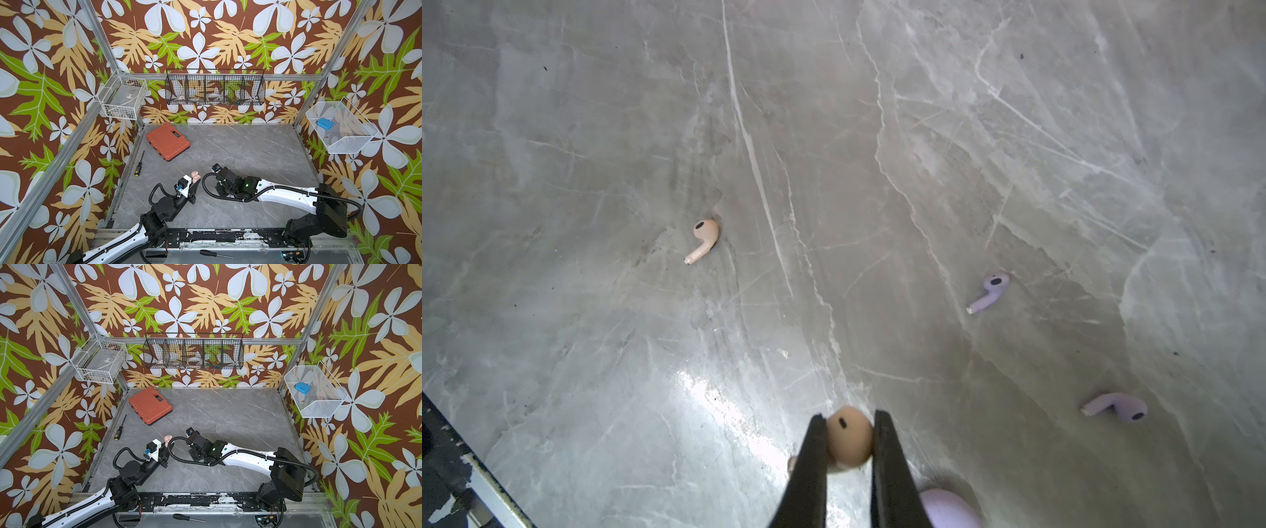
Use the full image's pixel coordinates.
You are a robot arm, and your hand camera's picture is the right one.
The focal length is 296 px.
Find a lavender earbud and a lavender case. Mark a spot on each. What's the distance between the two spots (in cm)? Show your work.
Lavender earbud: pixel (991, 291), depth ≈ 19.5 cm
Lavender case: pixel (947, 509), depth ≈ 16.3 cm
Difference across the image ≈ 11.6 cm
Depth difference = 19.5 - 16.3 = 3.2 cm
Distance = sqrt(difference across the image^2 + depth difference^2) = sqrt(11.6^2 + 3.2^2) = 12.0 cm
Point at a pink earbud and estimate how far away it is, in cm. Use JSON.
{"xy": [848, 443], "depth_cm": 9.0}
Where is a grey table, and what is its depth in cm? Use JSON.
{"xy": [605, 136], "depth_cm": 22.9}
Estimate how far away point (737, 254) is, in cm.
21.0
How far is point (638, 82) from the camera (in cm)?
23.8
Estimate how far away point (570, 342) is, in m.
0.20
